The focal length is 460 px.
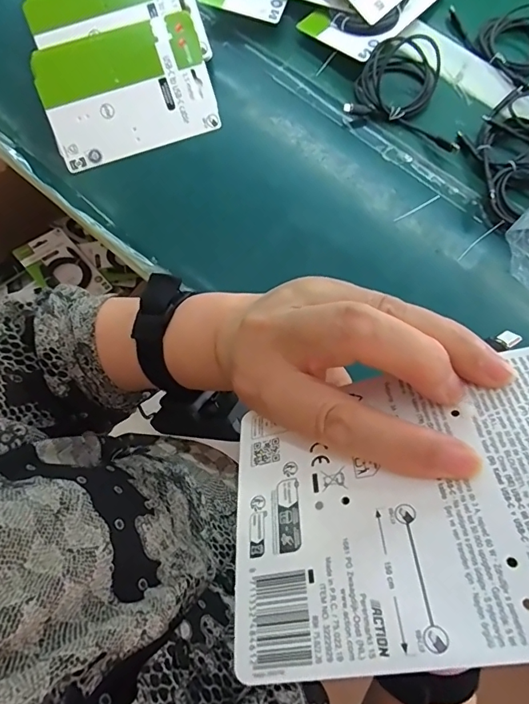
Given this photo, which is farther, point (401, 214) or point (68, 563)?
point (401, 214)

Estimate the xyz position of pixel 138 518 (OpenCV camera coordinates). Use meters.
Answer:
(-0.072, 0.096, 0.262)

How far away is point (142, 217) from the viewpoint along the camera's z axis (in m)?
0.51

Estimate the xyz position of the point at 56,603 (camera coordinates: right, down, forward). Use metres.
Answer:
(-0.090, 0.110, 0.199)

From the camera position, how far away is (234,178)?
19.94 inches

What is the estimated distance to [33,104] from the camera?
52.1cm

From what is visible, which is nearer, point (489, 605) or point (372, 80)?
point (489, 605)

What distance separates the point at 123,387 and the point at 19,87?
17.05 inches

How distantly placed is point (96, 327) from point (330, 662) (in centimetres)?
23.6

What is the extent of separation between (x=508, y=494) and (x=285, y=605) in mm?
78

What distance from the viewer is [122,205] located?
0.51m

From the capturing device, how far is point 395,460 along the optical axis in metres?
0.15

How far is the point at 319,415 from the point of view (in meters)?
0.16

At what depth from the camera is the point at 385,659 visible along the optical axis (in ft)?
0.41

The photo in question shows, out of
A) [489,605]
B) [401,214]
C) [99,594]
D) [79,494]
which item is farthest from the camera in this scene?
[401,214]

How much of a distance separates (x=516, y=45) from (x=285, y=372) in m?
0.61

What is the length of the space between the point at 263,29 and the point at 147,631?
638 millimetres

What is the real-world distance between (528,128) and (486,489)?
0.50m

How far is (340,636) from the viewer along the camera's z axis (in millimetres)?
132

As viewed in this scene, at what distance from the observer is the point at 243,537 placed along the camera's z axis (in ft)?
0.53

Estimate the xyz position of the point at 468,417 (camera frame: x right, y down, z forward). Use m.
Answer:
(0.074, 0.024, 0.164)

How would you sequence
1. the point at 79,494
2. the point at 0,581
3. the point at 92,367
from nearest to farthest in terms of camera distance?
the point at 0,581
the point at 79,494
the point at 92,367
